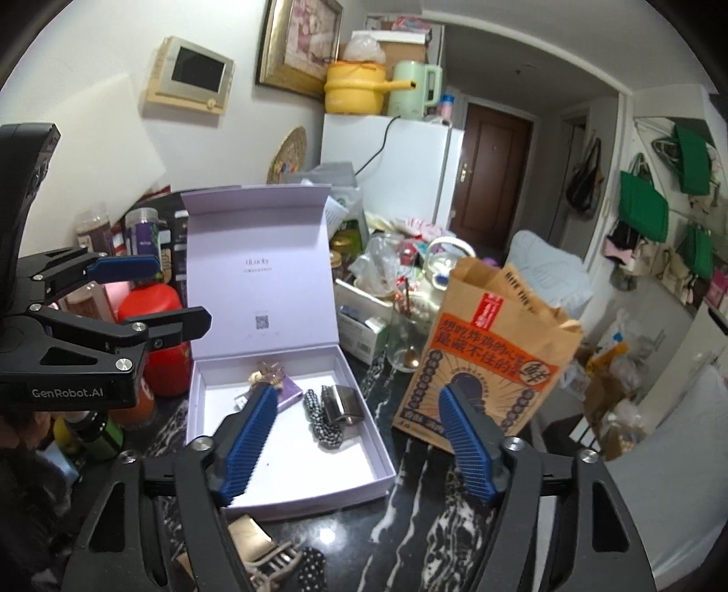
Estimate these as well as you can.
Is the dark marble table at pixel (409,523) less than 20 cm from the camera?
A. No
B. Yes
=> A.
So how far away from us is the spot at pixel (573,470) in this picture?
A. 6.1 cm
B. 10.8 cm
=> A.
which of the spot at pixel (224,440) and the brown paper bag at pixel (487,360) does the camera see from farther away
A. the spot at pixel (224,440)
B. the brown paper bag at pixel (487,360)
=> B.
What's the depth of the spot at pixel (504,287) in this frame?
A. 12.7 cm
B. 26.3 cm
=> B.
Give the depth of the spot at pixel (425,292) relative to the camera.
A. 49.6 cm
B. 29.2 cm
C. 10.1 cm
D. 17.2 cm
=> A.
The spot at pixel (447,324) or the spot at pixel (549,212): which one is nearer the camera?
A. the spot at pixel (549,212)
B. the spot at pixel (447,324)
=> B.
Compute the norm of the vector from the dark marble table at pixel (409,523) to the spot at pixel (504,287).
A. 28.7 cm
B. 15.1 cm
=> A.
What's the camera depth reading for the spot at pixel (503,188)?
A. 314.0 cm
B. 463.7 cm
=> A.
